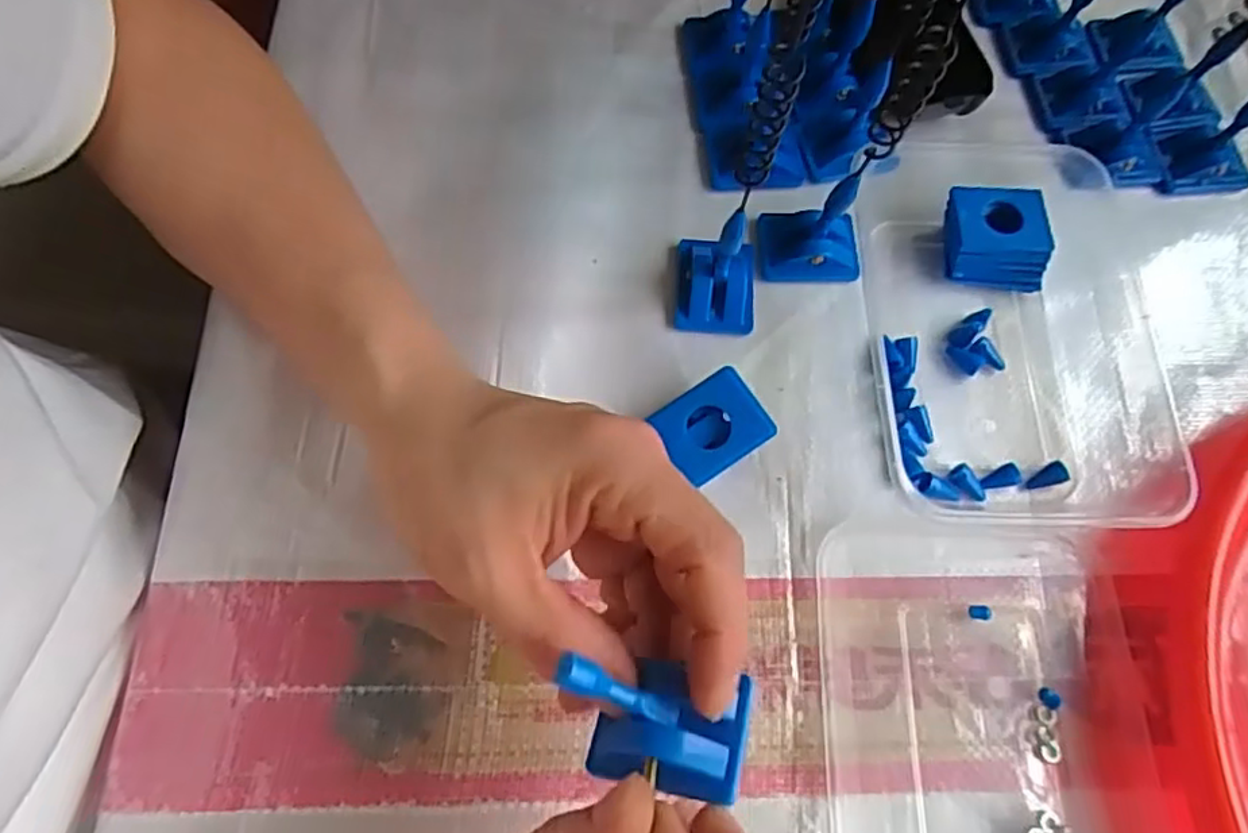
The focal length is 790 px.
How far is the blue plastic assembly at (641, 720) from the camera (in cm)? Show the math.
Edges: (553, 679), (751, 710)
Real size ~ 5.5 cm
Size in pixels = sqrt((751 - 553)**2 + (710 - 679)**2) = 200 px
Distance = focal length * real size / size in pixels = 790 * 5.5 / 200 = 21.7 cm
